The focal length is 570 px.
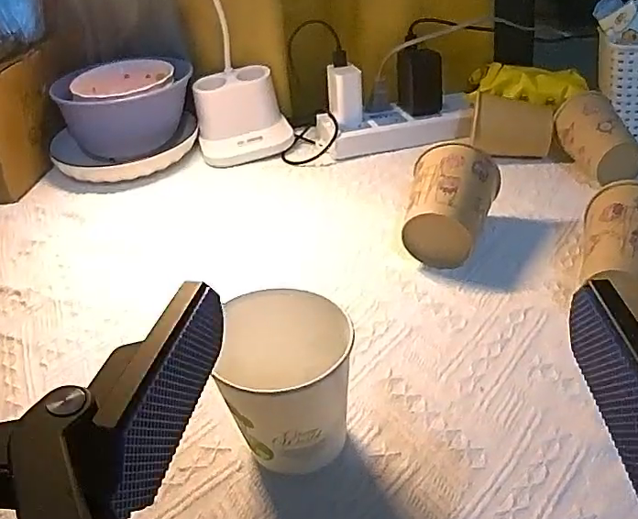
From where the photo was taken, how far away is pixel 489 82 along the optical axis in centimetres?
58.1

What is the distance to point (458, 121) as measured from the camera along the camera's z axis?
23.34 inches

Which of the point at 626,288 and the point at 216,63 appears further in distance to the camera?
the point at 216,63

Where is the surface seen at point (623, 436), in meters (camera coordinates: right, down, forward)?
(0.051, 0.034, 0.086)

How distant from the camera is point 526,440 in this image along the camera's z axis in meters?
0.286

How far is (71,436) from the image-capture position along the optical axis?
0.259 ft

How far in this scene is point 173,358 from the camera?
0.100 meters

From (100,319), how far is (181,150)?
0.834ft

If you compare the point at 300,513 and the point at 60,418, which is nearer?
the point at 60,418

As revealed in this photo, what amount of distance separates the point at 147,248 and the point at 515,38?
1.547ft

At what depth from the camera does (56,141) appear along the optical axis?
1.968 ft

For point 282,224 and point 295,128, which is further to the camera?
point 295,128

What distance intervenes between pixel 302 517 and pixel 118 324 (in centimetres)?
20.4

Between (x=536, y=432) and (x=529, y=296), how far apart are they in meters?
0.120

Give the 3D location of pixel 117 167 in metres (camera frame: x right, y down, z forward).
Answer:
(-0.211, -0.087, 0.560)

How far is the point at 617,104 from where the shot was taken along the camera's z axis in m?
0.522

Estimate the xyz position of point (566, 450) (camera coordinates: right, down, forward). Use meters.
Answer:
(0.126, 0.109, 0.274)

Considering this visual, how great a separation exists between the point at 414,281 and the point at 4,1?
1.832ft

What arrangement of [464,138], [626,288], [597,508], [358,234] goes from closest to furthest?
[597,508]
[626,288]
[358,234]
[464,138]

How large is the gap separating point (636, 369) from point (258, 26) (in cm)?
58.8

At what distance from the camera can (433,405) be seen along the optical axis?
316 mm

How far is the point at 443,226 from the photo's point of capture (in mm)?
397

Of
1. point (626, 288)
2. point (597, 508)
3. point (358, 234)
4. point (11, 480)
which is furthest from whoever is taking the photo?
point (358, 234)
